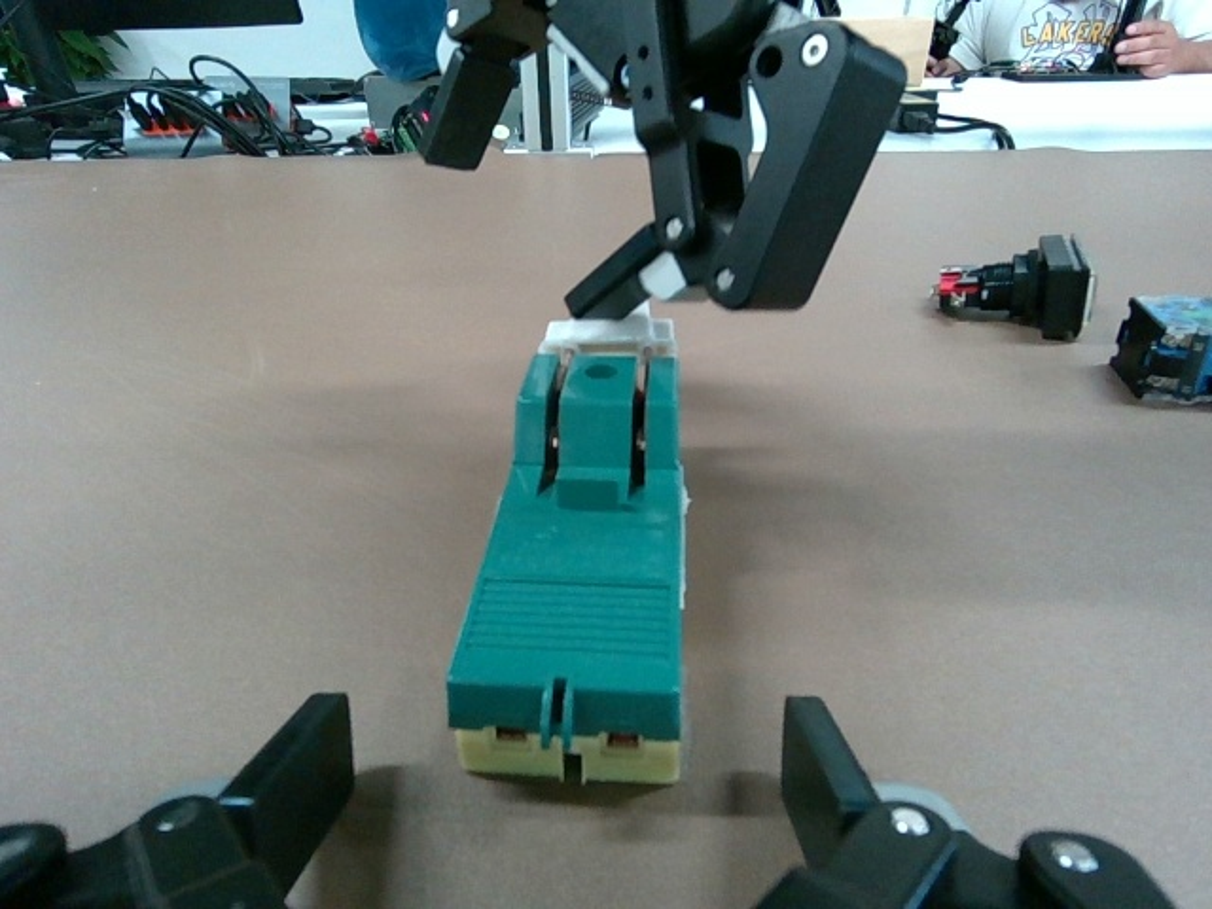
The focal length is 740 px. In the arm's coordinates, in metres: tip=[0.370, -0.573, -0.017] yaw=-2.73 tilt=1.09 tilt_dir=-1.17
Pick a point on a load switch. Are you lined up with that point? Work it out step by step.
Load switch: at (574, 610)
Going straight down, the gripper lands at: (565, 740)
Gap right in the picture ≈ 0.003 m
Gap up in the picture ≈ 0.000 m
Picture right, in the arm's axes = (cos(yaw), sin(yaw)) = (cos(-2.73), sin(-2.73)) = (-0.916, -0.400)
Picture up, in the arm's axes = (-sin(yaw), cos(yaw)) = (0.400, -0.916)
Move = gap right × picture right + gap up × picture up = 0.003 × (-0.916, -0.400) + 0.000 × (0.400, -0.916) = (-0.003, -0.001) m
New position = tip + move = (0.370, -0.573) + (-0.003, -0.001) = (0.367, -0.574) m
Length of the move = √((-0.003)² + (-0.001)²) = 0.003 m
Lined up (within 0.02 m)? 0.003 < 0.02, so yes
